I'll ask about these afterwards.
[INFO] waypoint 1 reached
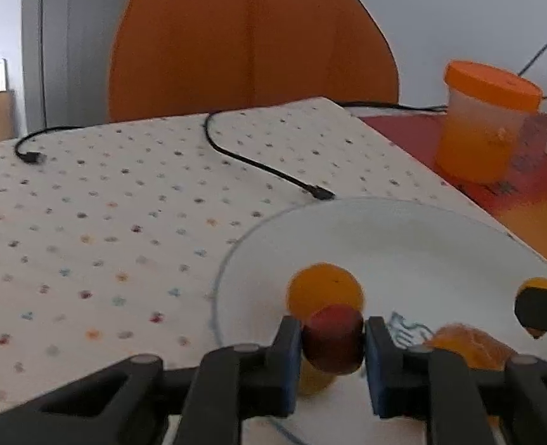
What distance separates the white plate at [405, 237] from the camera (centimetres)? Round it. Around 30 cm.
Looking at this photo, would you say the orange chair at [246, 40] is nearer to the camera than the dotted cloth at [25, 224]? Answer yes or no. No.
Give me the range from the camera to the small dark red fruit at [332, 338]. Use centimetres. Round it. Around 13 cm.
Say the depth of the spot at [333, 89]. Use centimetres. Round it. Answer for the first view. Around 75 cm.
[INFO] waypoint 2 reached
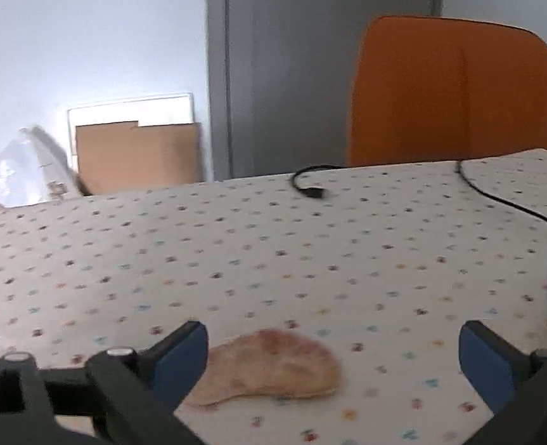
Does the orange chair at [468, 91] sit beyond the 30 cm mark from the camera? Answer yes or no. Yes.
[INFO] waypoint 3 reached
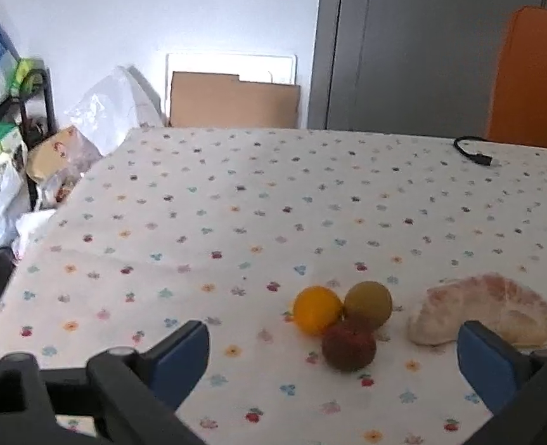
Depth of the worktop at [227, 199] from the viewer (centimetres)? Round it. Around 35 cm.
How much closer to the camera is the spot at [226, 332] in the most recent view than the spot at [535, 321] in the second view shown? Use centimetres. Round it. 5 cm.
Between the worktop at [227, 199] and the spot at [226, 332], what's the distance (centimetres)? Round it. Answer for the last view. Around 14 cm.
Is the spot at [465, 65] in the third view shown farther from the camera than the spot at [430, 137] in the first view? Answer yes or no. Yes.
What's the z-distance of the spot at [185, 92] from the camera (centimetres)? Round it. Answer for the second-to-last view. Around 162 cm.
